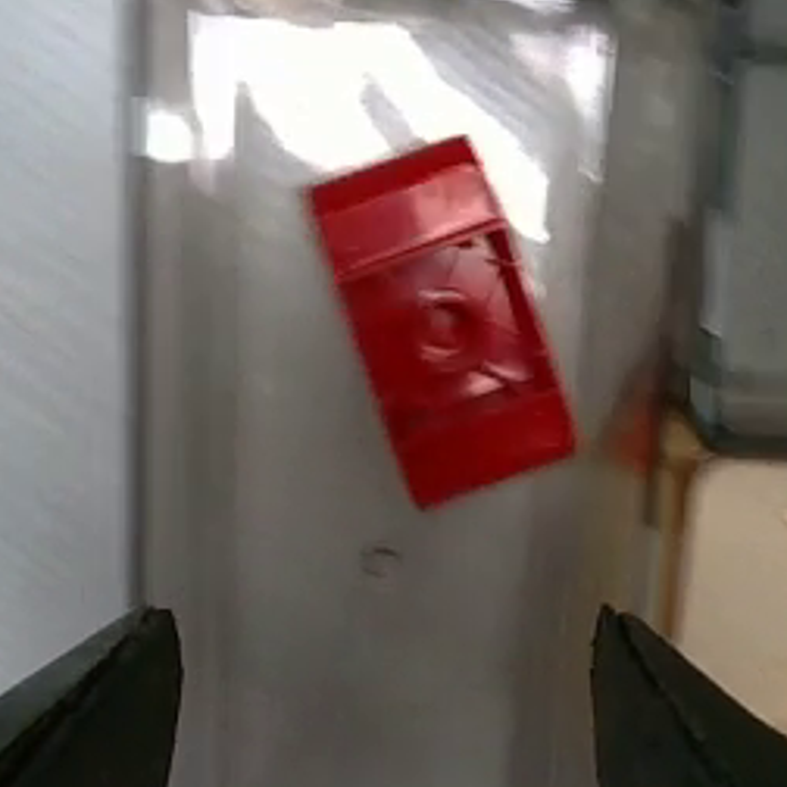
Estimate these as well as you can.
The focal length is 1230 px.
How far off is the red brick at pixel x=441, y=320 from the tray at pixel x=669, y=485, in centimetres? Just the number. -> 5.6
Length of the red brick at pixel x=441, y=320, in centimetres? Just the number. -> 5.9
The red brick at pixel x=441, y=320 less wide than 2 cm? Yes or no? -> No
